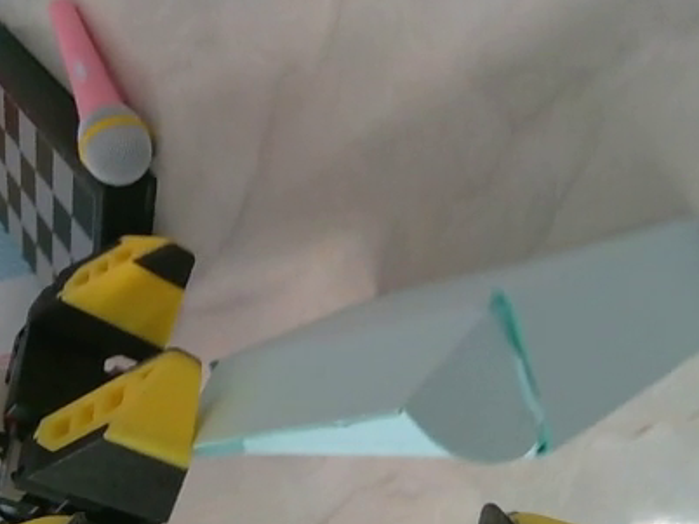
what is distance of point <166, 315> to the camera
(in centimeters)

About 32.0 centimetres.

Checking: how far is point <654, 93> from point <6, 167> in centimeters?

About 60.2 centimetres.

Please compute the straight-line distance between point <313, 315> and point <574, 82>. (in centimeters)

About 19.5 centimetres.

